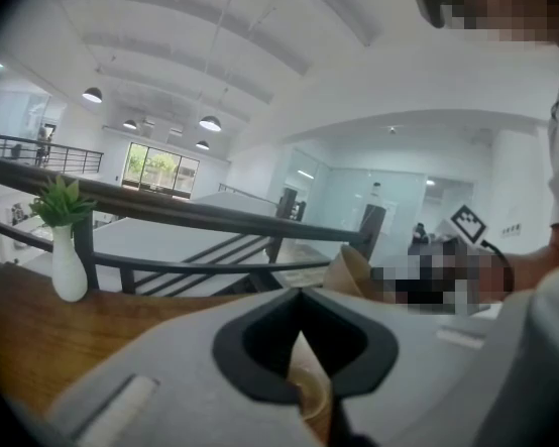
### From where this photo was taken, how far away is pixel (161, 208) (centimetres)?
40.4 centimetres

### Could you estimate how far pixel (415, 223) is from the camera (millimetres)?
2205 millimetres

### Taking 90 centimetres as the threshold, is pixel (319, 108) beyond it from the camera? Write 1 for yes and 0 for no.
1

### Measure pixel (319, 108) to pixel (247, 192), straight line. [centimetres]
290.1 centimetres

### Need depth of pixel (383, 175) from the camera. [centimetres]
275.4 centimetres

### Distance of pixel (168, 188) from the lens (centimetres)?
544.1 centimetres

